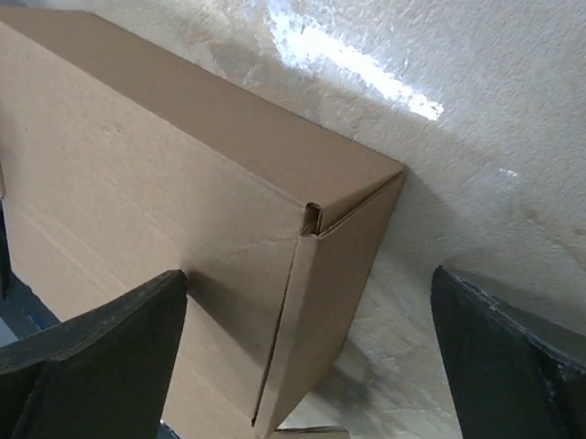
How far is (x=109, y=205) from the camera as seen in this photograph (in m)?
0.17

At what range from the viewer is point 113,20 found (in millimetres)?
214

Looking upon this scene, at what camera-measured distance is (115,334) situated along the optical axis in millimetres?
96

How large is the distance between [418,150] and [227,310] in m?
0.08

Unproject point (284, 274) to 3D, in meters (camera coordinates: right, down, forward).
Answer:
(-0.002, 0.015, 0.122)

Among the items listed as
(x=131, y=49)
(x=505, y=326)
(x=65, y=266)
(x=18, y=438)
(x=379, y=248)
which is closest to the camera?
(x=18, y=438)

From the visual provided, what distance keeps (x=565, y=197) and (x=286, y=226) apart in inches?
2.97

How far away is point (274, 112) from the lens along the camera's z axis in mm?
162

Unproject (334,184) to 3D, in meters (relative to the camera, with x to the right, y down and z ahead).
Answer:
(0.011, -0.009, 0.122)

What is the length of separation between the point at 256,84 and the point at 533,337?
0.426 feet

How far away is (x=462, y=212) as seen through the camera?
137 millimetres

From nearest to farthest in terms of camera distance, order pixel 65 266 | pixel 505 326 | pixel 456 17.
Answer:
pixel 505 326
pixel 456 17
pixel 65 266

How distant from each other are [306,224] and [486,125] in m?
0.06

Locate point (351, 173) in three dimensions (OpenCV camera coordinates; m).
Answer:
(0.017, -0.013, 0.130)

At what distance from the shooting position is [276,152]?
0.433 ft

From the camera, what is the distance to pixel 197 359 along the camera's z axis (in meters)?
0.17

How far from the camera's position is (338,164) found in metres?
0.13

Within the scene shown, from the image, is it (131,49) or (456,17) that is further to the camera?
(131,49)

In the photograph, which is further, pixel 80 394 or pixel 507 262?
pixel 507 262

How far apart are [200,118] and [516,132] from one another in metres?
0.09

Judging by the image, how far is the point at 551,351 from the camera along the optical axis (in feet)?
0.25

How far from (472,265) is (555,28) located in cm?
7.1

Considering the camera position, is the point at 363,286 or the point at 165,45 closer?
the point at 363,286
